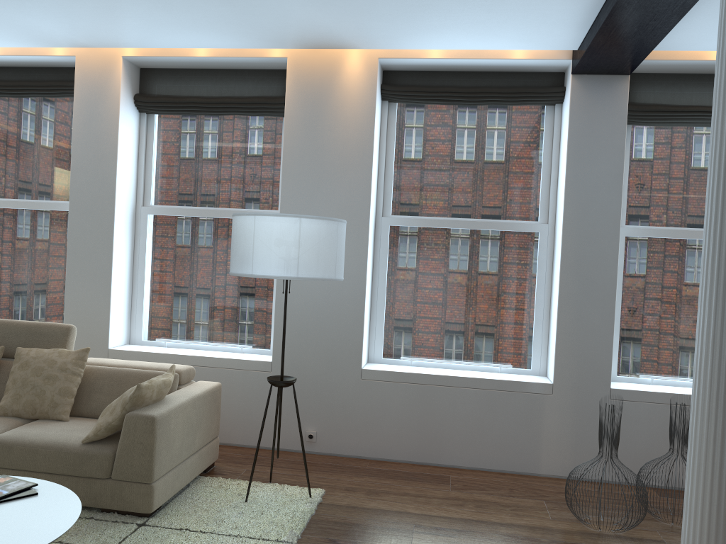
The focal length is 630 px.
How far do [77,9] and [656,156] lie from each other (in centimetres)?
419

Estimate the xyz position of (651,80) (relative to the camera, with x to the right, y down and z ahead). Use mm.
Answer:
(2143, -1426, 4674)

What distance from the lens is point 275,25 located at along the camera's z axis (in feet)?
13.5

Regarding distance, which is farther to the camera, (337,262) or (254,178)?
(254,178)

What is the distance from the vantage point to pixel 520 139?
4.90 meters

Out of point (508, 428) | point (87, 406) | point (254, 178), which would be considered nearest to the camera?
point (87, 406)

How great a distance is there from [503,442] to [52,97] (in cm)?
465

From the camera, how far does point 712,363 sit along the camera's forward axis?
2.14 meters

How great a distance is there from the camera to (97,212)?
5.01 metres

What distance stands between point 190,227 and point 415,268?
6.25 ft

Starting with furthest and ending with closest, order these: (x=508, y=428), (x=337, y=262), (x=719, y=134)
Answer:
1. (x=508, y=428)
2. (x=337, y=262)
3. (x=719, y=134)

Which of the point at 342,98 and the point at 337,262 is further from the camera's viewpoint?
the point at 342,98

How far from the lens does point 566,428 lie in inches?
178

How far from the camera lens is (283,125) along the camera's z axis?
5160 millimetres

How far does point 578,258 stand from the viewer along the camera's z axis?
14.7ft

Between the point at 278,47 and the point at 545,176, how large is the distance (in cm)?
223

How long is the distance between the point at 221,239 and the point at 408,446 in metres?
2.25

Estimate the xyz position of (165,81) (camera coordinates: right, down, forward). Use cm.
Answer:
(-164, -159, 522)

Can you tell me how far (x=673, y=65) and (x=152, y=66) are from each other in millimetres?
4019

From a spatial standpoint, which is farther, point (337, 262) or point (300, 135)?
point (300, 135)

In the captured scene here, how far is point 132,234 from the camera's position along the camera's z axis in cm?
529

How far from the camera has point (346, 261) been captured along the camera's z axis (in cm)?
473

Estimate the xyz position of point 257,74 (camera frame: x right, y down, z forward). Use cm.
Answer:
(-86, -160, 511)
